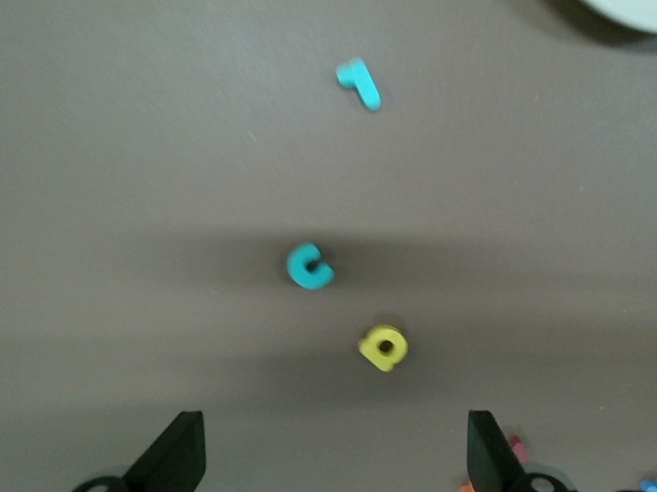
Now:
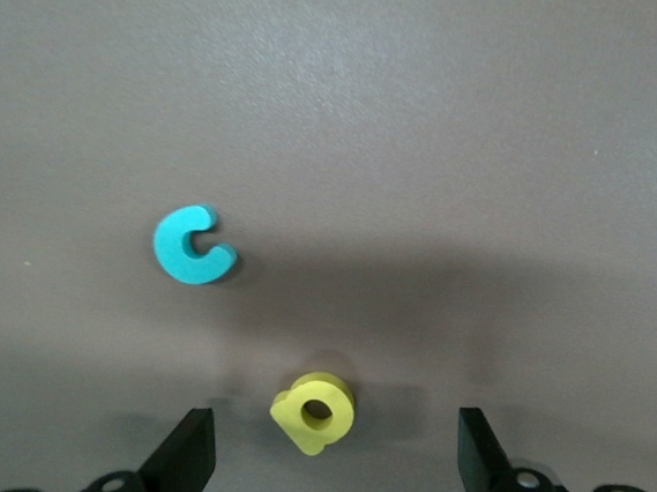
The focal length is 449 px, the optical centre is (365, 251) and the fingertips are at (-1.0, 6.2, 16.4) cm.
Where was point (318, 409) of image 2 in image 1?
[386, 345]
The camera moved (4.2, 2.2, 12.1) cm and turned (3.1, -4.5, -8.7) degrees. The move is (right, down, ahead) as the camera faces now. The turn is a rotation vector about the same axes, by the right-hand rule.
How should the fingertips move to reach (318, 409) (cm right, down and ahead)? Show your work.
Same point in image 1: (386, 345)
Lens distortion: small
With the camera's turn undone = (386, 345) rotated by (-3.1, 4.5, 8.7) degrees = (405, 376)
Parallax in x = 405 − 318 = 87 px
Pixels from centre = 405 − 365 = 40 px
Depth = (focal length × move right − pixels from centre × move ahead) ÷ parallax = (449 × 4.2 − 40 × 12.1) ÷ 87 = (1885.8 − 484) ÷ 87 = 1401.8 ÷ 87 = 16.1 cm
Right of the camera = (x − centre x) × depth ÷ focal length = (318 − 365) × 16.1 ÷ 449 = -1.7 cm
Down from the camera = (y − centre y) × depth ÷ focal length = (409 − 251) × 16.1 ÷ 449 = 5.7 cm
Offset = (right, down, depth) − fingertips = (-1.7, 5.7, 16.1) − (-1.0, 6.2, 16.4) = (-0.7, -0.5, -0.3) cm
If I closed now, would that point be between the fingertips? yes
